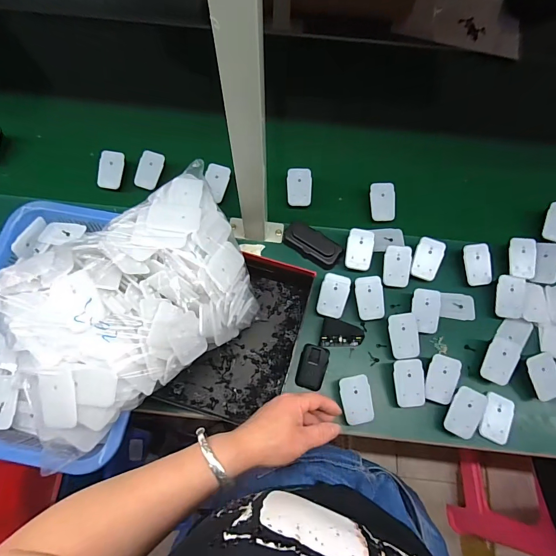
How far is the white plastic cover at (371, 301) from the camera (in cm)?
59.1
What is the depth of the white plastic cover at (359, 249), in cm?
61.9
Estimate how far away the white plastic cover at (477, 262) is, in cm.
61.5
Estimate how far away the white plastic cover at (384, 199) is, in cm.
66.1
